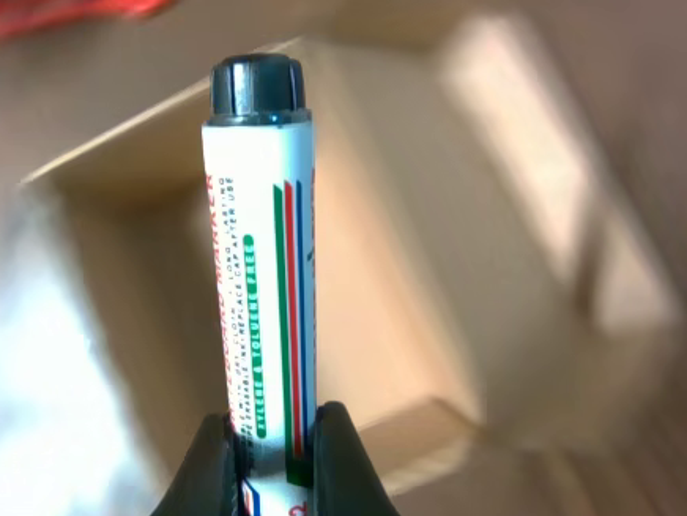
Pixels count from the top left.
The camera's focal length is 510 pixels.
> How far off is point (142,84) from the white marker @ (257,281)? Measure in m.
Approximately 0.308 m
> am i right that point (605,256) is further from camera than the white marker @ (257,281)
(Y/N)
Y
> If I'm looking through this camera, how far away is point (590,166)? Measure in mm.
Approximately 324 mm
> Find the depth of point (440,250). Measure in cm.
Approximately 31.7 cm
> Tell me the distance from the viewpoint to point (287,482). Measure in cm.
Approximately 7.9 cm
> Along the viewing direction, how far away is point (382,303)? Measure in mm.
Approximately 314 mm
